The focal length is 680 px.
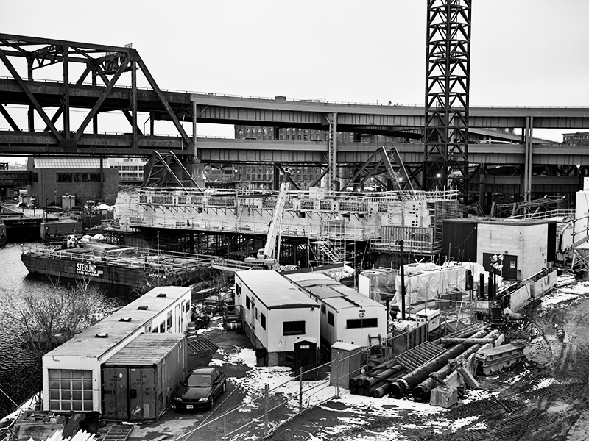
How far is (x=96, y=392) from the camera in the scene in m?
19.1

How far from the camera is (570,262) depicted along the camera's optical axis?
162ft

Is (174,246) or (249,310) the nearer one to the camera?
(249,310)

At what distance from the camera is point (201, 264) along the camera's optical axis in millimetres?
54267

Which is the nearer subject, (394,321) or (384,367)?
(384,367)

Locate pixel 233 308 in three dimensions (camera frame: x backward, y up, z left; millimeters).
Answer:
(-33676, -4384, 3028)

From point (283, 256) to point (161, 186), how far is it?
19.6m

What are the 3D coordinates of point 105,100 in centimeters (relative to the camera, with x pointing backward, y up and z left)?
(-7176, 1282, 2011)

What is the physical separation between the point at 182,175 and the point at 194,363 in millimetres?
50968

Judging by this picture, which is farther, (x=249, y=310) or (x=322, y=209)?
(x=322, y=209)

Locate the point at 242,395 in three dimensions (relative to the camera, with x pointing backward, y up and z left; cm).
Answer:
(-2152, -557, 165)

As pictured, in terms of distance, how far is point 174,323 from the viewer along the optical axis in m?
27.7

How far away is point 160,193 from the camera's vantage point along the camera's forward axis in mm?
67490

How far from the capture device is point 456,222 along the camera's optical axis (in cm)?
4699

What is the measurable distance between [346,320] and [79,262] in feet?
123

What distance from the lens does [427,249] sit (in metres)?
49.7

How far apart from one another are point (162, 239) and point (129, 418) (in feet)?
164

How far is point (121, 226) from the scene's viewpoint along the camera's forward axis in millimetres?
69175

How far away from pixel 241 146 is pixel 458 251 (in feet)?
113

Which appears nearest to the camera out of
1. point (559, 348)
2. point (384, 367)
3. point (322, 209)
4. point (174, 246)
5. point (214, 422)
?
point (214, 422)

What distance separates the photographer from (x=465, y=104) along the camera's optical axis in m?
71.0

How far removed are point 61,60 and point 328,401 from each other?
57508 millimetres

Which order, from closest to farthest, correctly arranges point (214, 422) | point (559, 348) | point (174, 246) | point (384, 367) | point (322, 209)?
point (214, 422) < point (384, 367) < point (559, 348) < point (322, 209) < point (174, 246)
